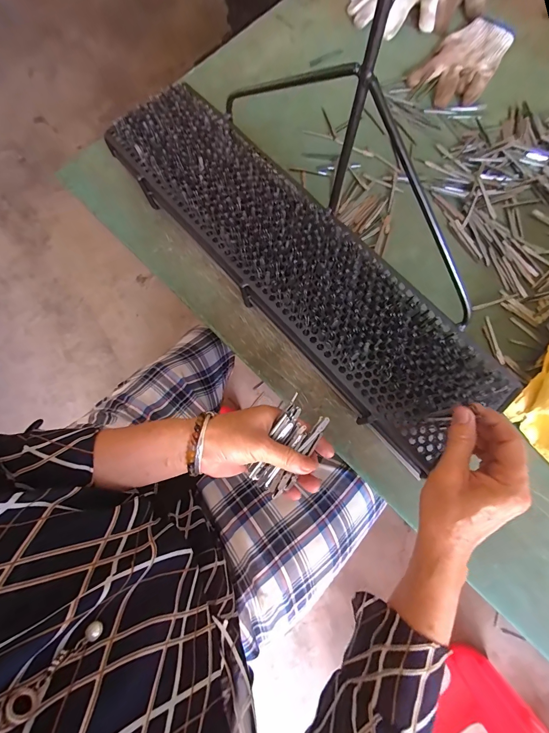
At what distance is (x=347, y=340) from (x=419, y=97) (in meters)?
0.492

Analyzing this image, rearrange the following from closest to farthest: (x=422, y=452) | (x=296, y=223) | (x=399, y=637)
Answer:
(x=399, y=637)
(x=422, y=452)
(x=296, y=223)

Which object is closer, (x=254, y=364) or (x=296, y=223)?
(x=296, y=223)

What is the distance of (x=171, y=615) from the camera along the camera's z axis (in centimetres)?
24.7

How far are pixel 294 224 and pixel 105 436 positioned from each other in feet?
1.033

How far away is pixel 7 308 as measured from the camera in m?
1.159

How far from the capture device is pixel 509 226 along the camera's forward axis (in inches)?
18.02

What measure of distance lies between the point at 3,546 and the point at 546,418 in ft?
1.758

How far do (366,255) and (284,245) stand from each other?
0.098 metres

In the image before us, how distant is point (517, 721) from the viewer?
0.675m

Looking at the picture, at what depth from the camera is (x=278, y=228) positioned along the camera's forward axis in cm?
38.0

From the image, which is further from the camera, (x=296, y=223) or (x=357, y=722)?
(x=296, y=223)

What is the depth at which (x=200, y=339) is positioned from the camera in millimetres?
610

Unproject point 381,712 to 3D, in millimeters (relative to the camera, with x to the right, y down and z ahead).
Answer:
(80, 257, 232)

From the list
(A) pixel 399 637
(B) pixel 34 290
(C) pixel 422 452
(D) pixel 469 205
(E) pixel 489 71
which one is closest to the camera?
(A) pixel 399 637

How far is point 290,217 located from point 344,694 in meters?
0.474

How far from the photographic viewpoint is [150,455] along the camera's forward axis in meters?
0.289

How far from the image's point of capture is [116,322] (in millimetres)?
1115

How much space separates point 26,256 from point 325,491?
1453 millimetres

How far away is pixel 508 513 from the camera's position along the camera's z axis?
0.237 m

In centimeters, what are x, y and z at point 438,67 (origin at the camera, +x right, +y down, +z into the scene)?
(27.2, -49.5, 51.6)

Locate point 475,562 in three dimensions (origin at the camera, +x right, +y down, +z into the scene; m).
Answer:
(0.244, 0.238, 0.378)

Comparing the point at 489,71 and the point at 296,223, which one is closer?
the point at 296,223
